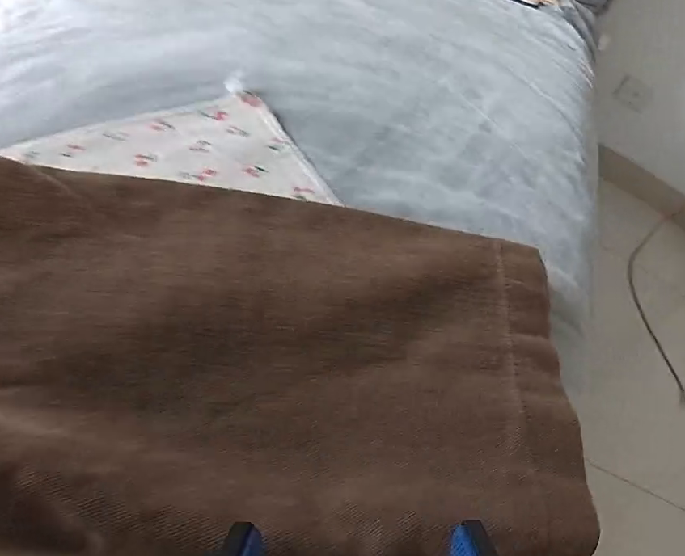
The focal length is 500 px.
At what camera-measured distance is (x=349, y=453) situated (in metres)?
0.173

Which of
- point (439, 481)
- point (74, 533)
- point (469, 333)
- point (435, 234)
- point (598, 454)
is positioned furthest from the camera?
point (598, 454)

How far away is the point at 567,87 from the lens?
1.910ft

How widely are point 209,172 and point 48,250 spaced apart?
11.5 cm

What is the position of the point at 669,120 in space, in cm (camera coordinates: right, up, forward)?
(90.3, 51.3, 117.0)

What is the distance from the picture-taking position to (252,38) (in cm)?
46.9

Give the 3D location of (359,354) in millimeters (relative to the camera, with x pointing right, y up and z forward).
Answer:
(7, -31, 205)

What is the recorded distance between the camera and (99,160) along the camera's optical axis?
0.294 metres

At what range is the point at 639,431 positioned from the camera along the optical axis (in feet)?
2.721

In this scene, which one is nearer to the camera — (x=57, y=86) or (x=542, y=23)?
(x=57, y=86)

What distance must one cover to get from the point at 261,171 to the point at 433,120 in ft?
0.570

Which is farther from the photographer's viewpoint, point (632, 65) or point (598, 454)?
point (632, 65)

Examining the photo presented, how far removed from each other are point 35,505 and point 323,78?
387 millimetres

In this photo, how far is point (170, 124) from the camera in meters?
0.333

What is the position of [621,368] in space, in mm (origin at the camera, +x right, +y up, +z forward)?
(586, -164, 927)

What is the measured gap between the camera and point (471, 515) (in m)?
0.157

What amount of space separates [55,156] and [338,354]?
245 millimetres

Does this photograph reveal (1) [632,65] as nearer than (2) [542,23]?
No

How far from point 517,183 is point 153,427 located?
0.307 metres

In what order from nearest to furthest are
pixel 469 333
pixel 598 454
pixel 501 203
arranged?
1. pixel 469 333
2. pixel 501 203
3. pixel 598 454

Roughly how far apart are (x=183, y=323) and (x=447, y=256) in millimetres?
131

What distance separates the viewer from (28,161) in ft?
0.949

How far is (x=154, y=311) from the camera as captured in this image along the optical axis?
0.646 ft
